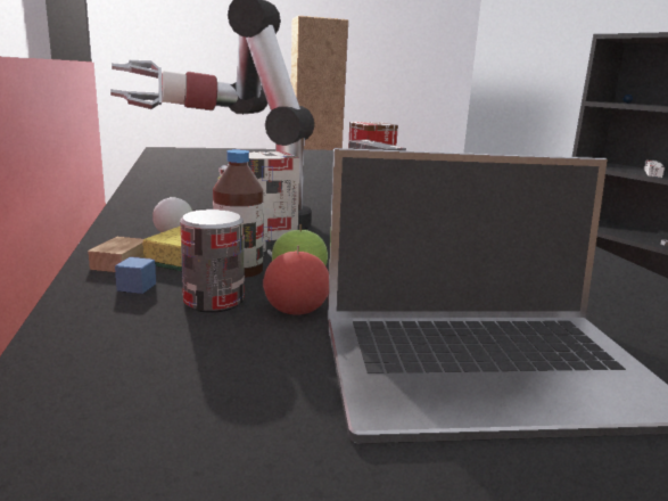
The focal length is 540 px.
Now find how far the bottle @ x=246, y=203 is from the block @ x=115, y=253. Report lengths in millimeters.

198

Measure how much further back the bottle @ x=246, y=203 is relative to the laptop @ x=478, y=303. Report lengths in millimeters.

97

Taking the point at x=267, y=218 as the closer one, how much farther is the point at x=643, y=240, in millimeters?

1115

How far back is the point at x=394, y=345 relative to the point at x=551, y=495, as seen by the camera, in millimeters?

180

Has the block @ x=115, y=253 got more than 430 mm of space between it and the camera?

yes

